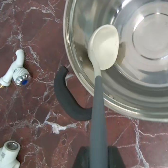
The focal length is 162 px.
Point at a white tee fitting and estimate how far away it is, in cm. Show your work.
Position in the image: (5, 158)
Endpoints: (0, 148), (19, 166)
Apparent span = sqrt((19 - 0)^2 + (166 - 148)^2) = 26 px
Physical span: about 6.2 cm
Depth = focal length * physical span / apparent span = 162 * 6.2 / 26 = 38.6 cm
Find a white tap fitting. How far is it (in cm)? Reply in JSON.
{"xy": [13, 67], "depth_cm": 41.6}
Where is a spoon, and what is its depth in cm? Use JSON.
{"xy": [104, 48], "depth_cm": 29.9}
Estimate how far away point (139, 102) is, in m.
0.230
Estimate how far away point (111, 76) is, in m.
0.296
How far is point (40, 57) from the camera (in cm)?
41.9
